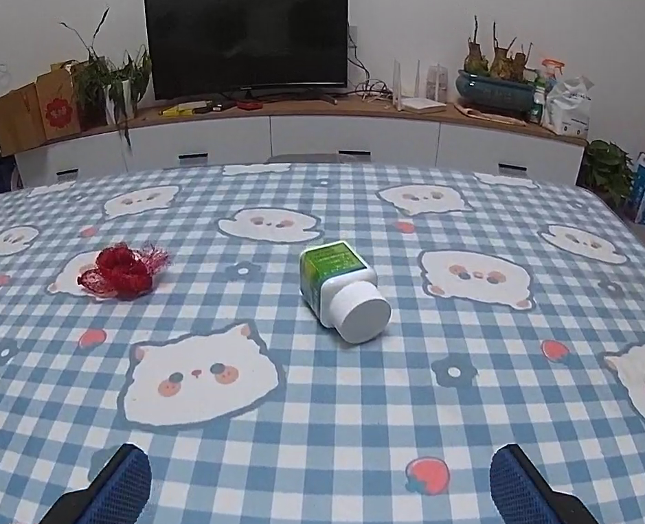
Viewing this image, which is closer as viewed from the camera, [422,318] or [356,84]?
[422,318]

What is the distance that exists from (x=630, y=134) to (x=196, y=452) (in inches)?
82.06

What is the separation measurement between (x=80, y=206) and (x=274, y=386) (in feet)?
1.371

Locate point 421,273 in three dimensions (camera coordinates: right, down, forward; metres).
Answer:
(0.083, 0.009, 0.350)

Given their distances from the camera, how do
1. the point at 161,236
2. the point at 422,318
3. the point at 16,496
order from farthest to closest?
the point at 161,236, the point at 422,318, the point at 16,496

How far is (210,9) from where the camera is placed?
1.291 m

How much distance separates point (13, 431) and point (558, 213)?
586 mm

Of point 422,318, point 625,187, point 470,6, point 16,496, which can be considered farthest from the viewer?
point 625,187

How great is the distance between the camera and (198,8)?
1.286 metres

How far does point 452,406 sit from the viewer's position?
23.2cm

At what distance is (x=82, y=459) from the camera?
0.196m

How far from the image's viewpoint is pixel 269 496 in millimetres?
185

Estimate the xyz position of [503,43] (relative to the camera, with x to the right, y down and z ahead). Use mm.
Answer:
(674, -867, 1370)

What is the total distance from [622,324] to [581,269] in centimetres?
8.2

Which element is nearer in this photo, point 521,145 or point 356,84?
point 521,145

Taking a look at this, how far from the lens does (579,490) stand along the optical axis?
0.581ft

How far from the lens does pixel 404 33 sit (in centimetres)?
139.2

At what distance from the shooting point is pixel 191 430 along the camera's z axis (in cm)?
21.9

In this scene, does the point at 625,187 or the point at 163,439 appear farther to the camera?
the point at 625,187

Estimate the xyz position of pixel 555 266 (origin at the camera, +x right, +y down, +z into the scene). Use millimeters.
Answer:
(223, -3, 365)

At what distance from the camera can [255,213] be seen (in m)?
0.446

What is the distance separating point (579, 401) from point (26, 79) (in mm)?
2214

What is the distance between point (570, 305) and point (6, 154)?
6.278 feet
